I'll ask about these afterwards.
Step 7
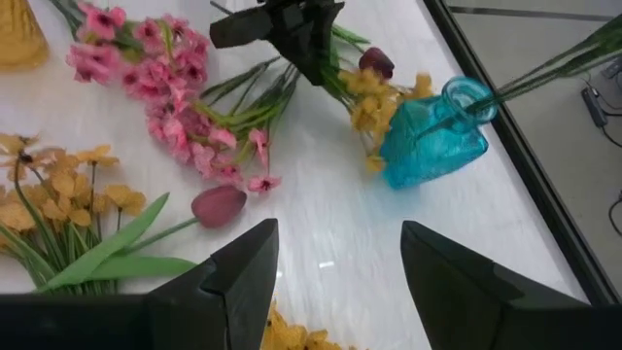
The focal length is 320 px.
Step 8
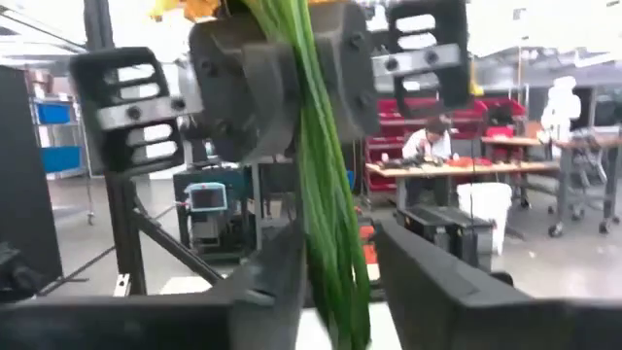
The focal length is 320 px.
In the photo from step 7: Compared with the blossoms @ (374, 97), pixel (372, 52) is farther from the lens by 3.1 in.
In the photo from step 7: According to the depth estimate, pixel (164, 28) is 12.2 in from the camera.
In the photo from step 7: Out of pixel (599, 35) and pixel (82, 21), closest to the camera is pixel (599, 35).
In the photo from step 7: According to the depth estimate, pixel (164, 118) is 11.4 in from the camera.
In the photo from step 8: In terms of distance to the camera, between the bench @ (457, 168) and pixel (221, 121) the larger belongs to the bench @ (457, 168).
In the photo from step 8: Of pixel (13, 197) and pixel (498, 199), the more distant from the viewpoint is pixel (498, 199).
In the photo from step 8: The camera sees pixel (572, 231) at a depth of 131.5 in.
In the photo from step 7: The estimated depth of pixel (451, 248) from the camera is 3.2 in.
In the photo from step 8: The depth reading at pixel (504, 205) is 108.9 in.
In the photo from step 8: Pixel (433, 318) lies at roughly 2.6 in from the camera.
